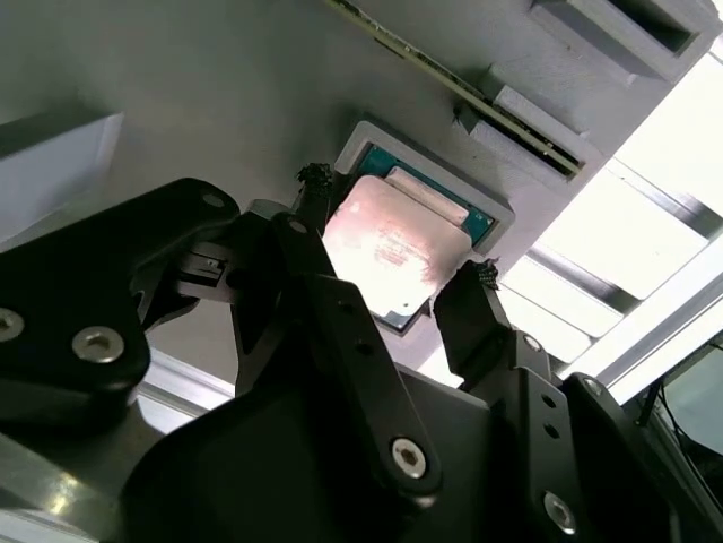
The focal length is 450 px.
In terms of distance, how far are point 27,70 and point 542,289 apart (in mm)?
194

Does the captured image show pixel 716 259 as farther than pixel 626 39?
Yes

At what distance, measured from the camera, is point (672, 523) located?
0.076 metres

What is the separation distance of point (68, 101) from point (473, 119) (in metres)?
0.128

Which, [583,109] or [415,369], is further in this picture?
[415,369]

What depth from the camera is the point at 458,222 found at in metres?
0.144

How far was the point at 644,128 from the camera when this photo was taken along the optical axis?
14.2 centimetres

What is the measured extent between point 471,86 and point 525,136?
0.021 m

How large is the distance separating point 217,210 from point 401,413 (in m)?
0.061

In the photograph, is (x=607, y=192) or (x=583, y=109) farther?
(x=607, y=192)

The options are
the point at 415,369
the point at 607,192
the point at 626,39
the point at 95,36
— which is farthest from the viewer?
the point at 415,369

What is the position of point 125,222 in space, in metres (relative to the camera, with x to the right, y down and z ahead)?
(-0.045, -0.009, 0.087)

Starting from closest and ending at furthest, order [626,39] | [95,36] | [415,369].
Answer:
[626,39] → [95,36] → [415,369]

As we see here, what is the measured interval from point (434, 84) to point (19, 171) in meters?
0.115

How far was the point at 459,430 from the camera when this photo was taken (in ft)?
0.265

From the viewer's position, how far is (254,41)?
5.17 inches

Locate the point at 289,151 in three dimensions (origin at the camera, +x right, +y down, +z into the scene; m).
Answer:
(-0.023, -0.039, 0.147)

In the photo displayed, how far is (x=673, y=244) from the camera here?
0.536ft

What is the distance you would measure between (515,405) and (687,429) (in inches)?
57.03

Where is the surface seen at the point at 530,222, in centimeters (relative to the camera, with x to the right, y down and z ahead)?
(5.9, -1.6, 15.4)

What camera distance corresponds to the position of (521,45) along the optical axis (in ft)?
0.417

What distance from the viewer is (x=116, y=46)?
5.29 inches

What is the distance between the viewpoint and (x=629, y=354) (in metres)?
0.189
